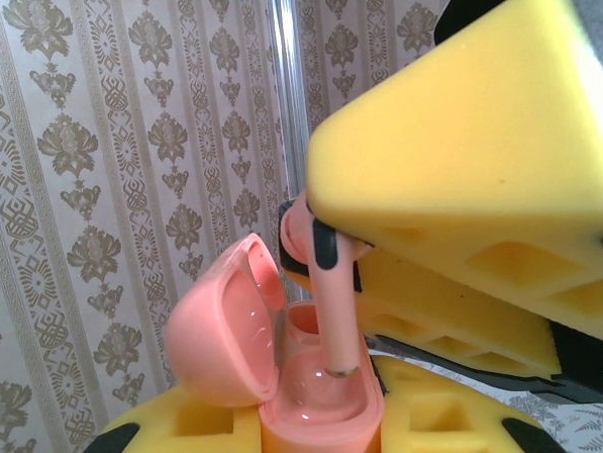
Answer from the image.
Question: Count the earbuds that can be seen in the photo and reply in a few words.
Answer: One earbud

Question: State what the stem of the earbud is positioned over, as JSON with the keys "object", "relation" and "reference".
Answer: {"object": "earbud stem", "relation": "over", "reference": "open charging case"}

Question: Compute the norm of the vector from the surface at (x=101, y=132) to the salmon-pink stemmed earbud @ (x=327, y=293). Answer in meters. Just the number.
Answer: 0.535

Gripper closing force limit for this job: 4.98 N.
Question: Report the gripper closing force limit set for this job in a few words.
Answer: 4.98 N

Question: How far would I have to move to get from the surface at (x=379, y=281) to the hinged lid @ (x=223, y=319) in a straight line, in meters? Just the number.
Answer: 0.032

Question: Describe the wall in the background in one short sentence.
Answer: The wall is covered in pale wallpaper with vertical bands and brownish ornamental motifs.

